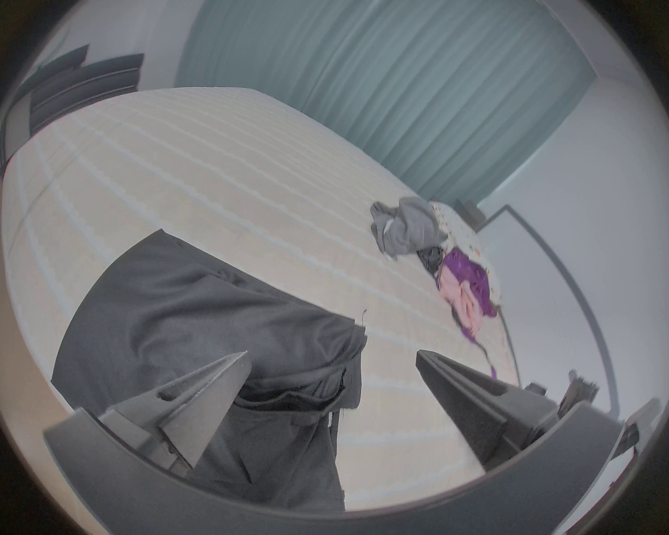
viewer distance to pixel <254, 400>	0.132m
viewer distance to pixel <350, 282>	0.302m
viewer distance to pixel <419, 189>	1.436m
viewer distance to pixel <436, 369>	0.070m
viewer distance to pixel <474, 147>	1.042m
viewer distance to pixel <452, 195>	1.405m
